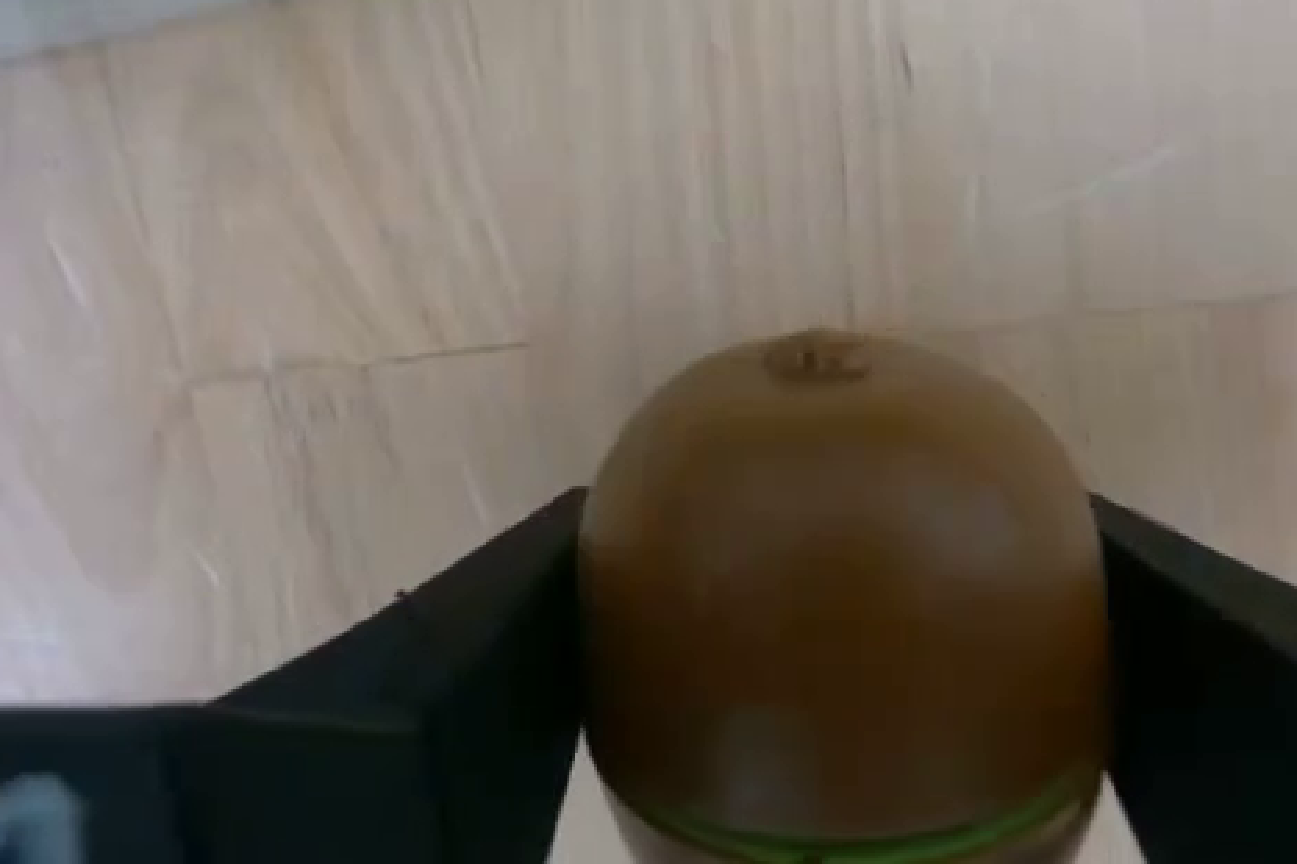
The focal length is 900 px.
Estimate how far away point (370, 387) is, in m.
0.112
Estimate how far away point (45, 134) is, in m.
0.109
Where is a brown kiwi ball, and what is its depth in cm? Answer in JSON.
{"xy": [845, 595], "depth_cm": 6.9}
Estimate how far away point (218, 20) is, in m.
0.104
